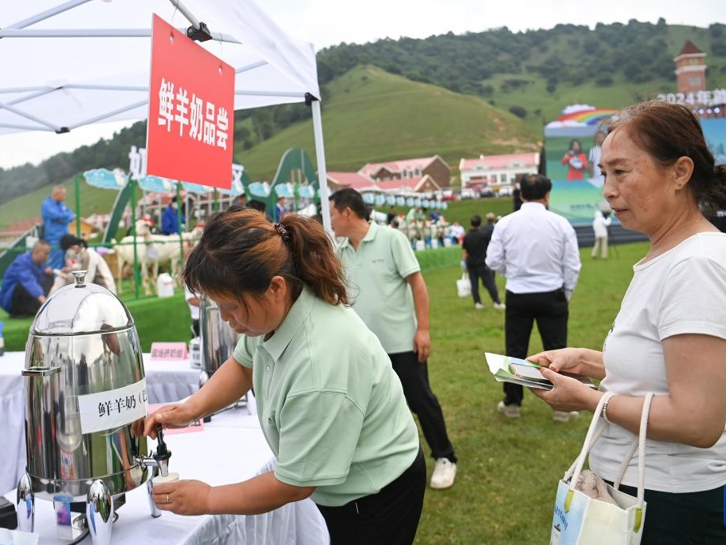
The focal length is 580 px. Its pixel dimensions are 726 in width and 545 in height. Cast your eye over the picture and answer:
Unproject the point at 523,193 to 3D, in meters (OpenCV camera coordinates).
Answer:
(1.12, -0.55, 4.00)

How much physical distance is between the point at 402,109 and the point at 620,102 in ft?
88.1

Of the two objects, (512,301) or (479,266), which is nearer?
(512,301)

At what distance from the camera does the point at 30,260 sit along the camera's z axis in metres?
7.94

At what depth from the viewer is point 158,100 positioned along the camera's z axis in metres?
1.75

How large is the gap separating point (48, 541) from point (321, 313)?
0.76 metres

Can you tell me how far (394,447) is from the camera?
1.29m

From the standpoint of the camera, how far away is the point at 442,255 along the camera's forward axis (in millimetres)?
19695

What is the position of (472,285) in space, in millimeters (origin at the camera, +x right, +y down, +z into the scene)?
(1819, 211, 9467)

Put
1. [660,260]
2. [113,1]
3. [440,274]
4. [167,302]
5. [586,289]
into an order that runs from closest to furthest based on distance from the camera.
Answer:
[660,260] < [113,1] < [167,302] < [586,289] < [440,274]

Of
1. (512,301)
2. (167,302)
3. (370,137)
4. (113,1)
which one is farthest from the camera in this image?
(370,137)

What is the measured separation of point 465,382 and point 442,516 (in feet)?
7.94

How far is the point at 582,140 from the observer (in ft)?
109

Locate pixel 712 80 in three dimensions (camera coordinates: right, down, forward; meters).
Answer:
(41.64, -22.86, 67.40)

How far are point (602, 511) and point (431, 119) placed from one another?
2857 inches

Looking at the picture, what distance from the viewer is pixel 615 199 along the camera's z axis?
3.86 feet

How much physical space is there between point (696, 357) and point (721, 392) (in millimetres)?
79

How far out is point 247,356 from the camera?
1.48 meters

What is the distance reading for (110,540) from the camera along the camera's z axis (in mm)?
1222

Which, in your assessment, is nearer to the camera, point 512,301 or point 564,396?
point 564,396

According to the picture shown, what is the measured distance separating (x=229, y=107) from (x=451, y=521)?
2.25m

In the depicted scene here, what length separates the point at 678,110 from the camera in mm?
1136

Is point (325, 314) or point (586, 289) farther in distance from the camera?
point (586, 289)
